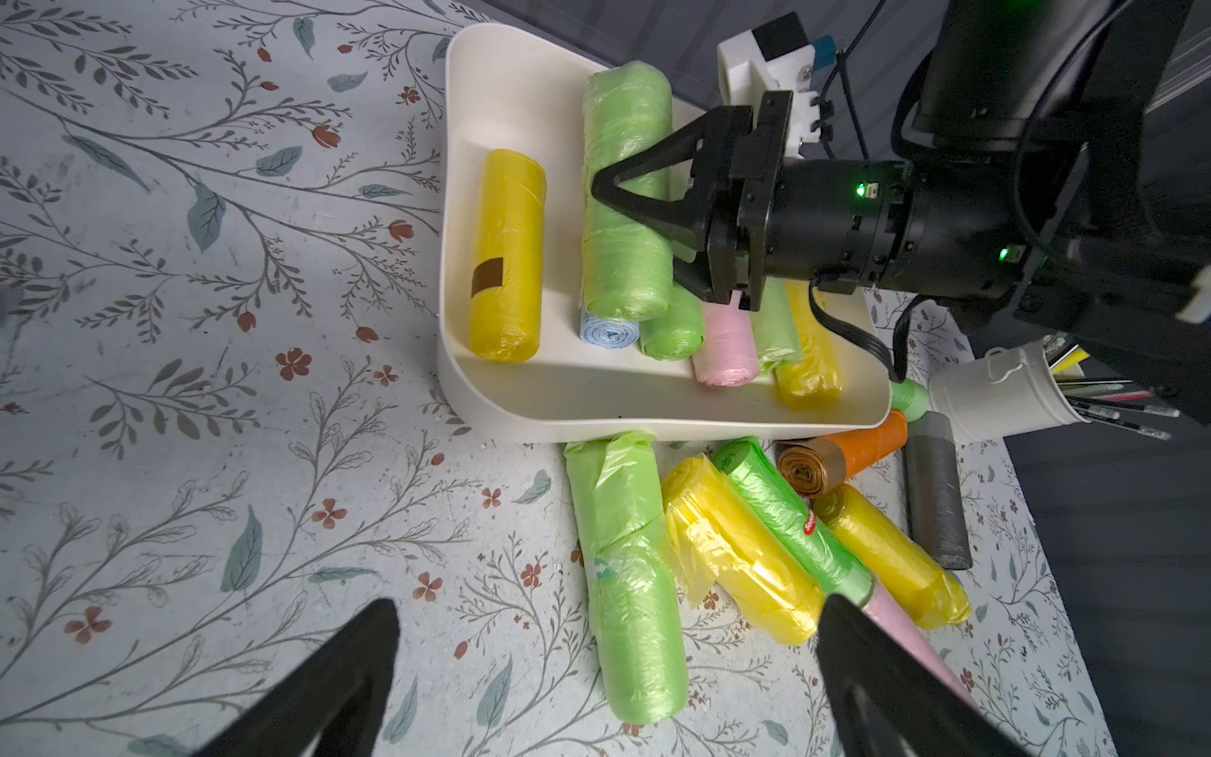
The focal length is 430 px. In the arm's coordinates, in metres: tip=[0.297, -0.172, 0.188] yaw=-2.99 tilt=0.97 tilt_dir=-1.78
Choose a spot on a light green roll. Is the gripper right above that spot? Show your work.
Light green roll: pixel (623, 262)
Spot straight below the gripper: (462, 594)
Gap right in the image ≈ 0.047 m
Gap up in the image ≈ 0.158 m
Image right, in the arm's axes = (cos(yaw), sin(yaw)) = (cos(-2.99), sin(-2.99)) = (-0.989, -0.151)
Image up, in the arm's axes = (-sin(yaw), cos(yaw)) = (0.151, -0.989)
Move = gap right · image right + gap up · image up = 0.047 · (-0.989, -0.151) + 0.158 · (0.151, -0.989) = (-0.023, -0.163) m
New position = tip + move = (0.297, -0.172) + (-0.023, -0.163) = (0.274, -0.335) m
Length of the move = √((-0.023)² + (-0.163)²) = 0.165 m
Lined up (within 0.02 m)? 0.165 ≥ 0.02, so no
